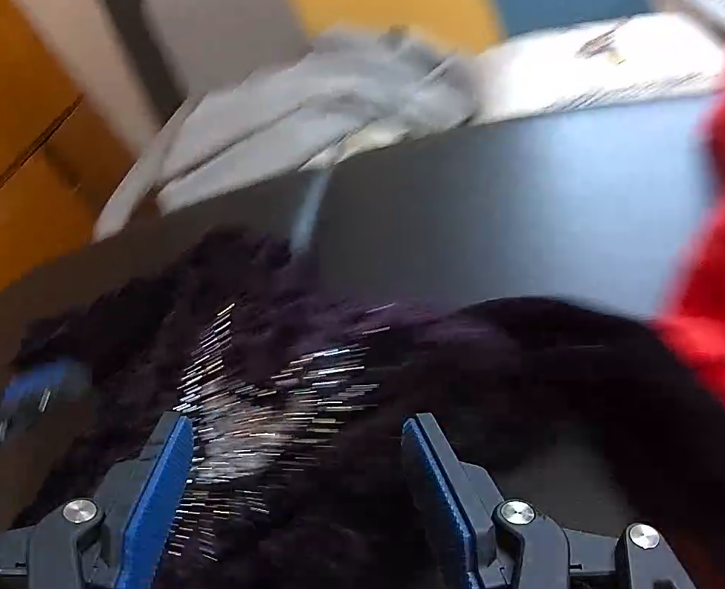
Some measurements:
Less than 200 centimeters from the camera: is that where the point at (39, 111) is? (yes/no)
yes

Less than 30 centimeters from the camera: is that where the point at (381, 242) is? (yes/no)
no

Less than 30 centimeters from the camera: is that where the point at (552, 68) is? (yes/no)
no

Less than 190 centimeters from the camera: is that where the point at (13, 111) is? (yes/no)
yes

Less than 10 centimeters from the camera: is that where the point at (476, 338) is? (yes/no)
no

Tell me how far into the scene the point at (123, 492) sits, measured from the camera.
8.1 centimeters

